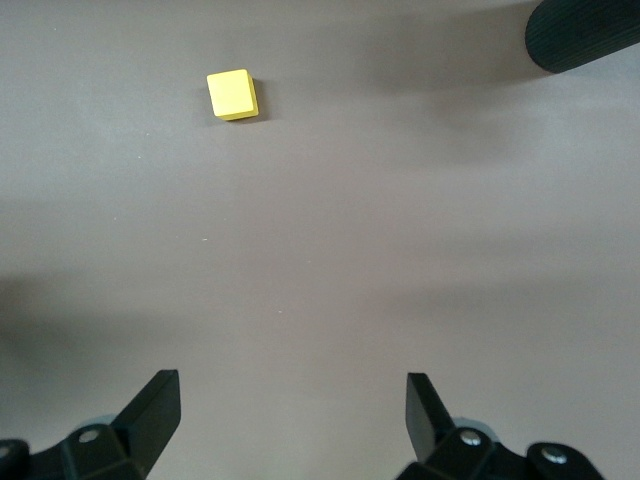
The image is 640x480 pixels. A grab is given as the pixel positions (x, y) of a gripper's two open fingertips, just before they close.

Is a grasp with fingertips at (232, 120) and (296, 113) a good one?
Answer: No

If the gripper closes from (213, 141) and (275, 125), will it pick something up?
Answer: No

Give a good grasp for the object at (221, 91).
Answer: [[209, 101], [262, 93]]

